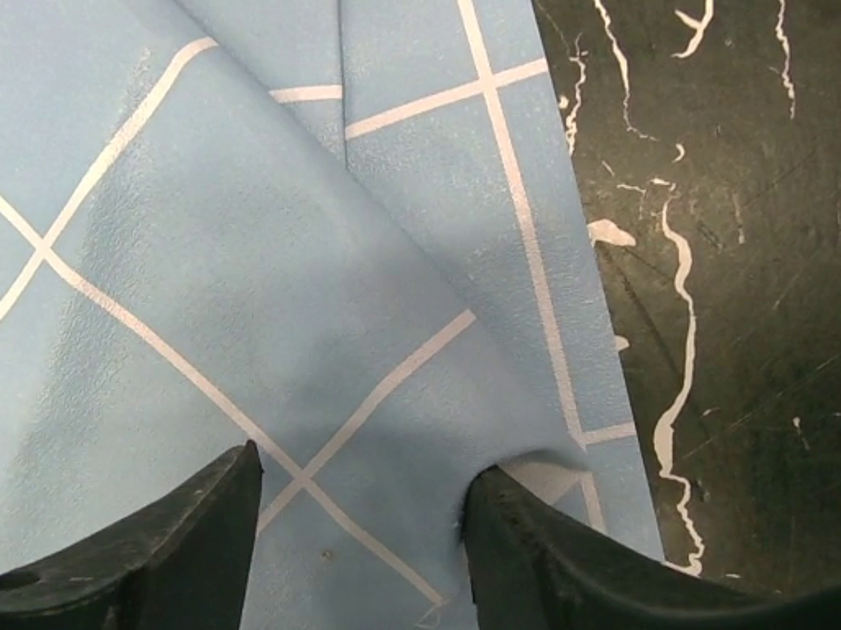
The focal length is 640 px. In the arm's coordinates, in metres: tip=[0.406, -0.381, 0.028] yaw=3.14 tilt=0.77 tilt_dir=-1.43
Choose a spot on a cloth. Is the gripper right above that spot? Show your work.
Cloth: pixel (170, 225)
Going straight down, the gripper lands at: (356, 465)
Gap right in the picture: about -0.043 m
Gap up in the picture: about 0.055 m
Picture right, in the arm's axes = (cos(yaw), sin(yaw)) = (cos(3.14), sin(3.14)) = (-1.000, 0.002)
Picture up, in the arm's axes = (-sin(yaw), cos(yaw)) = (-0.002, -1.000)
Move = gap right * picture right + gap up * picture up = -0.043 * (-1.000, 0.002) + 0.055 * (-0.002, -1.000) = (0.043, -0.055) m
New position = tip + move = (0.406, -0.381) + (0.043, -0.055) = (0.449, -0.436) m
Distance to move = sqrt(0.043^2 + (-0.055)^2) = 0.070 m
Lined up (within 0.02 m)? 0.070 >= 0.02, so no
